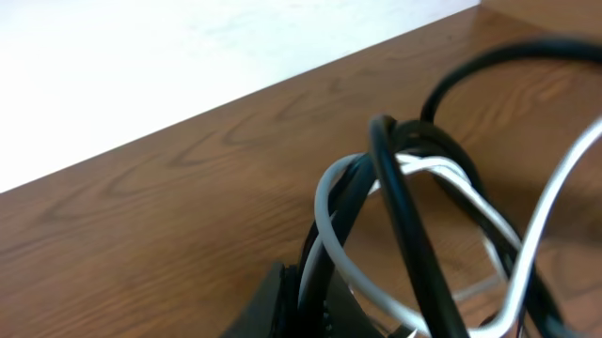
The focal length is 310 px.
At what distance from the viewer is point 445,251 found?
0.380m

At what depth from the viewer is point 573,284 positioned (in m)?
0.342

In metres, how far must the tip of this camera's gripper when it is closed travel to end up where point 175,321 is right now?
0.323

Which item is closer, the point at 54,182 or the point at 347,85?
the point at 54,182

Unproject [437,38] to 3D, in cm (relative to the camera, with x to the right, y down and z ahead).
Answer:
(32.4, -31.4, 73.0)

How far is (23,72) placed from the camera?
0.417 metres

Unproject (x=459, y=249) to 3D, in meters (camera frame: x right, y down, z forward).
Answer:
(0.196, 0.100, 0.380)

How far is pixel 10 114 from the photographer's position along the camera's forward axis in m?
0.438

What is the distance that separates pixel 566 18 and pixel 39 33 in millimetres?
1006

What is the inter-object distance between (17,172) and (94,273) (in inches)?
9.95

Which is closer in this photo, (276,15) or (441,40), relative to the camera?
(276,15)

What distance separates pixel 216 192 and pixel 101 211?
0.575 ft

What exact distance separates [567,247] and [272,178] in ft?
1.298

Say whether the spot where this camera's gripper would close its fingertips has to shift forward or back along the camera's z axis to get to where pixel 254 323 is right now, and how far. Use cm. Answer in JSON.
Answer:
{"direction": "back", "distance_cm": 3.5}

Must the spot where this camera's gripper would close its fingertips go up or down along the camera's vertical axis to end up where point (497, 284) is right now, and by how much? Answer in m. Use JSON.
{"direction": "down", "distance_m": 0.099}

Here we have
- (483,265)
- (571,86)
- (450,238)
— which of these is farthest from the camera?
(571,86)

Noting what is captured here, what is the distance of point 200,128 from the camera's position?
1.866 feet

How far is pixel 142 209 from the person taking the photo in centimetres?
45.4

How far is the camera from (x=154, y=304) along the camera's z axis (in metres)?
0.360

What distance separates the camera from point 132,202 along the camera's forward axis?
464 mm

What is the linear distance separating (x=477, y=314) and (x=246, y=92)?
52.7 centimetres

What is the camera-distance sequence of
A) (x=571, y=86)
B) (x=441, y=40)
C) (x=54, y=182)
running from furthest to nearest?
1. (x=441, y=40)
2. (x=571, y=86)
3. (x=54, y=182)

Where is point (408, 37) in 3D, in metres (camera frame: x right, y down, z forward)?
(0.258, -0.325, 0.744)

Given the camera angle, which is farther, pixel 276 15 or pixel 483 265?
pixel 276 15

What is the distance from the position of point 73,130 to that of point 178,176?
0.188 meters

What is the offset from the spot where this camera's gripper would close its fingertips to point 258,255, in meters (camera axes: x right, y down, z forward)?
(-0.057, 0.077, 0.298)

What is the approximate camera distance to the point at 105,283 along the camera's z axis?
38.2cm
